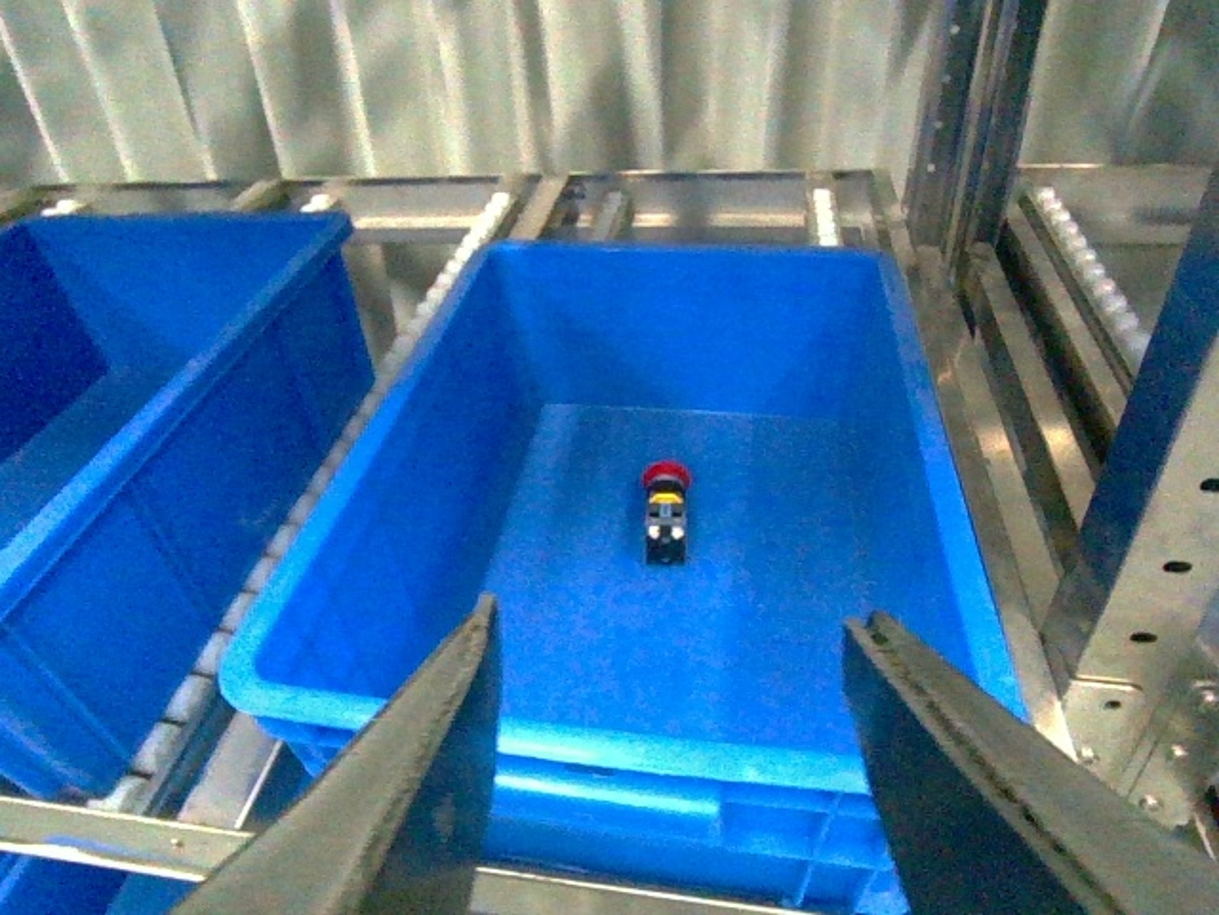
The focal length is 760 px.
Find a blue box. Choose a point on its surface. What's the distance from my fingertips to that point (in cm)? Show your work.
Where the fingertips would meet: pixel (669, 637), depth ≈ 10.0 cm
Blue box: pixel (679, 748), depth ≈ 27.7 cm
Ahead = object depth − fingertip depth = 27.7 − 10.0 = 17.7 cm
Right of the fingertips ≈ 1.7 cm
Down from the fingertips ≈ 8.0 cm
Distance = √(ahead² + right² + down²) = √(17.7² + 1.7² + 8.0²) = 19.5 cm
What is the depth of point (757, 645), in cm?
51.0
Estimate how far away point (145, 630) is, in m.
0.471
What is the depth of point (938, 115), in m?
0.886
